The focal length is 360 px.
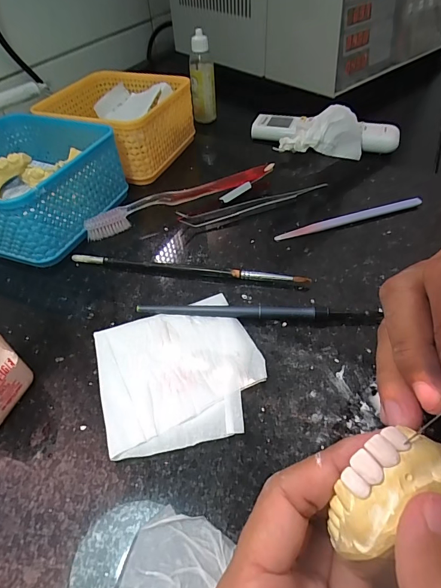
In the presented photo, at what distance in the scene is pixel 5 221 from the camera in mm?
259

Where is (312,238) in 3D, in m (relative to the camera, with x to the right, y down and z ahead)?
(0.077, -0.046, 0.296)

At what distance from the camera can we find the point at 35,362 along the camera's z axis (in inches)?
9.01

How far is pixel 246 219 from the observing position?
31.8cm

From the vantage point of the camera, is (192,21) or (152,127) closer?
(152,127)

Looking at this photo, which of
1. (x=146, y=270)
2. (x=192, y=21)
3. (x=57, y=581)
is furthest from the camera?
(x=192, y=21)

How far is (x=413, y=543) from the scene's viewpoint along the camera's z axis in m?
0.096

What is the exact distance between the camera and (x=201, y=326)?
237 millimetres

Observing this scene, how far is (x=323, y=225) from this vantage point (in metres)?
0.303

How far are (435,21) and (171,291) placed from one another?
0.655 meters

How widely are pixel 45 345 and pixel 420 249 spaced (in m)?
0.288

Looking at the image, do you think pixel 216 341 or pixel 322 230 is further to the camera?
pixel 322 230

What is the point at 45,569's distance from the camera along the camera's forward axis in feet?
0.515

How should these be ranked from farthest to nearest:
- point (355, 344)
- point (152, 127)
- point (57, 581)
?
1. point (152, 127)
2. point (355, 344)
3. point (57, 581)

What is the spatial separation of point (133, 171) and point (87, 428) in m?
0.253

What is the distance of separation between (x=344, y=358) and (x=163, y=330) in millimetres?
116

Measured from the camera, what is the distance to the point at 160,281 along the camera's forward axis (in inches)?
10.67

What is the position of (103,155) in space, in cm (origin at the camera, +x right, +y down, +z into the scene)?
(-10.0, -11.9, 30.5)

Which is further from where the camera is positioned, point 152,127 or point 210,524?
point 152,127

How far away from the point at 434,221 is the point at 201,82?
34.0cm

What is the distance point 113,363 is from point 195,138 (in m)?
0.328

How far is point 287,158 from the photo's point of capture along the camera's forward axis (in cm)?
39.0

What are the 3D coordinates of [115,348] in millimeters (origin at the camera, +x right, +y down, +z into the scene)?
(-67, 34, 227)
